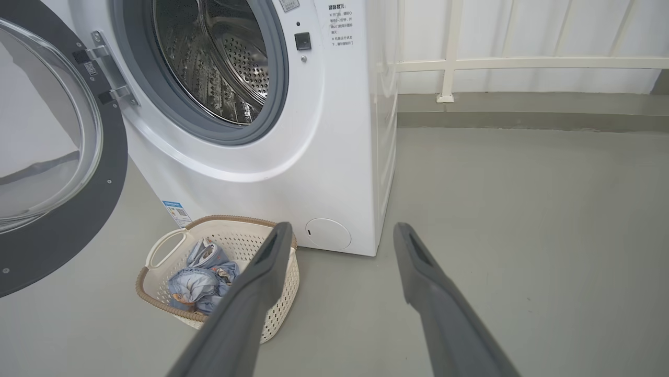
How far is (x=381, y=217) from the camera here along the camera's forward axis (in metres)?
0.573

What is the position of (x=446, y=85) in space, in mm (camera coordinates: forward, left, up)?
(1091, -486, 432)

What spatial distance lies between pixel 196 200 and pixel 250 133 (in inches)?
10.82

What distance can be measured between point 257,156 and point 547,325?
0.612 meters

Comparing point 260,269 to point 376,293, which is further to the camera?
point 376,293

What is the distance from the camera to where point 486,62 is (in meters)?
1.000

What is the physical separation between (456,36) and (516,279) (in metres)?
0.890

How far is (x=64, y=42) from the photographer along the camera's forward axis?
1.303ft

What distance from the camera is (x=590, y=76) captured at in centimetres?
102.9

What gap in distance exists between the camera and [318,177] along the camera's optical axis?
0.482m

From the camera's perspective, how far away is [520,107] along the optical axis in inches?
39.78

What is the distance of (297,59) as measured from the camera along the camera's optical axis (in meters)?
0.376

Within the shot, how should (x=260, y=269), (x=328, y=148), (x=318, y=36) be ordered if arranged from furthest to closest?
(x=328, y=148)
(x=318, y=36)
(x=260, y=269)

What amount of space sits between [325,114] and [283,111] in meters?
0.084

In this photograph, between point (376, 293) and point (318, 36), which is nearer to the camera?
point (318, 36)

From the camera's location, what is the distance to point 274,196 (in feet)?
1.801

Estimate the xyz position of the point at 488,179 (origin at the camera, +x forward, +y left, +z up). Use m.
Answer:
(0.786, -0.480, 0.024)
